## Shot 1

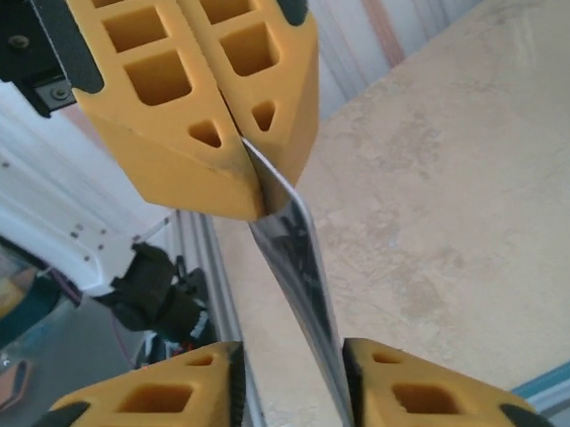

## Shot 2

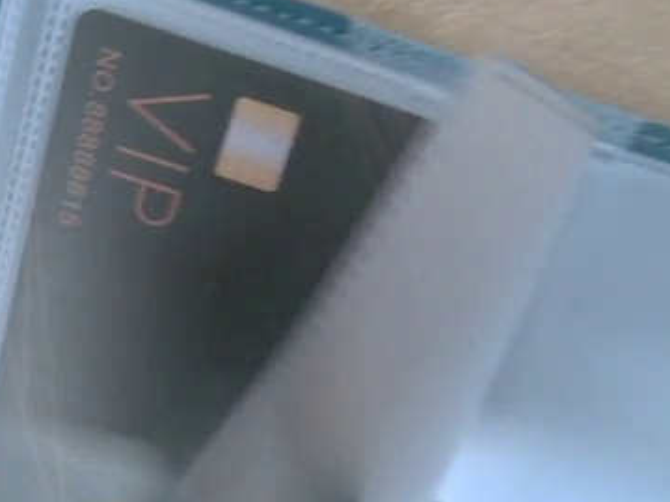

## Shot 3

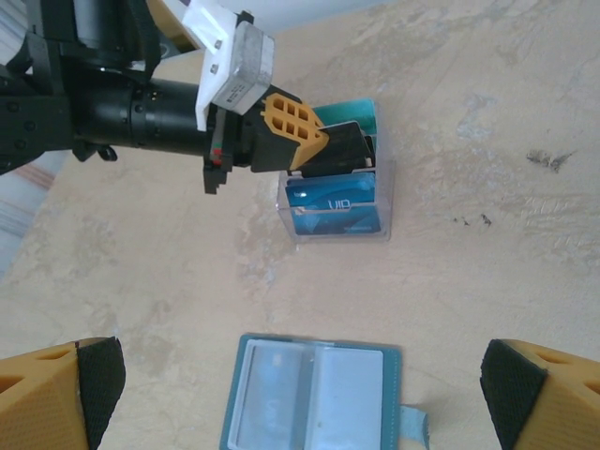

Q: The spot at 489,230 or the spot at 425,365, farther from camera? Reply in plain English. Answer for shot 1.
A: Looking at the spot at 489,230 and the spot at 425,365, the one further back is the spot at 489,230.
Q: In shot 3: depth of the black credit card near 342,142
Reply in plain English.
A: The estimated depth of the black credit card near 342,142 from the camera is 32.6 centimetres.
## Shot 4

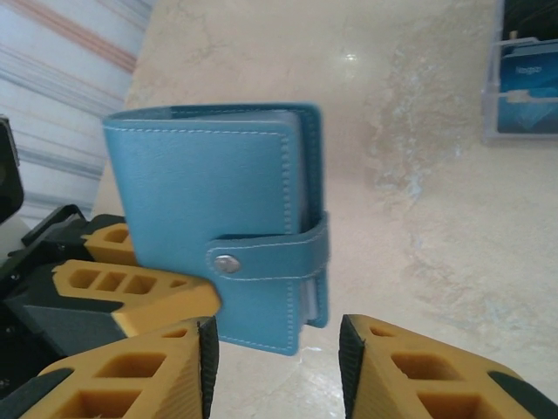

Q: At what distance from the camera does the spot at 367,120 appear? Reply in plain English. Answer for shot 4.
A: From the lens, the spot at 367,120 is about 32.3 centimetres away.
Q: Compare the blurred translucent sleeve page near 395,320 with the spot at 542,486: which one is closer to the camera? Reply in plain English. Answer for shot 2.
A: For the blurred translucent sleeve page near 395,320 versus the spot at 542,486, closer to the camera is the blurred translucent sleeve page near 395,320.
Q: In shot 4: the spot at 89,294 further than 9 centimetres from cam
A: Yes
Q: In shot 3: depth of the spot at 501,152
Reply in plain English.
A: The estimated depth of the spot at 501,152 from the camera is 34.2 centimetres.
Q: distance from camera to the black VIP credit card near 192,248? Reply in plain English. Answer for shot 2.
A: From the lens, the black VIP credit card near 192,248 is about 10.3 centimetres away.
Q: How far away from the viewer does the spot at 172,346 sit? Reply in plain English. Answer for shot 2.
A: The spot at 172,346 is at a depth of 10.8 centimetres.
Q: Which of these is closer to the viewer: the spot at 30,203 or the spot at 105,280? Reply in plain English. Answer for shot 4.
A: Measured from the camera, the closer of the spot at 30,203 and the spot at 105,280 is the spot at 105,280.
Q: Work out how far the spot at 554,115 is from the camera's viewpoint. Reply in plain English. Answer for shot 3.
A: The spot at 554,115 is at a depth of 33.5 centimetres.
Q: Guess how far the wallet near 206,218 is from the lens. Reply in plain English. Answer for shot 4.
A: The distance between the lens and the wallet near 206,218 is 12.6 centimetres.
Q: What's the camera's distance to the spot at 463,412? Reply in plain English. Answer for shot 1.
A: The camera sees the spot at 463,412 at a depth of 6.2 centimetres.
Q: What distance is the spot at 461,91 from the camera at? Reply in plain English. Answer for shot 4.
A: The spot at 461,91 is at a depth of 27.7 centimetres.
